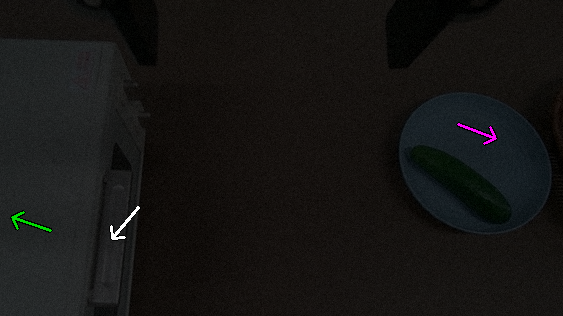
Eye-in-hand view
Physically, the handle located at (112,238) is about 13.3cm in length.
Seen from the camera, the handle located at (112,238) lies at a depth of 36.9cm.
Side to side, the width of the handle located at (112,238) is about 2.4cm.
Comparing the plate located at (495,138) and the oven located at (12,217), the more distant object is the plate.
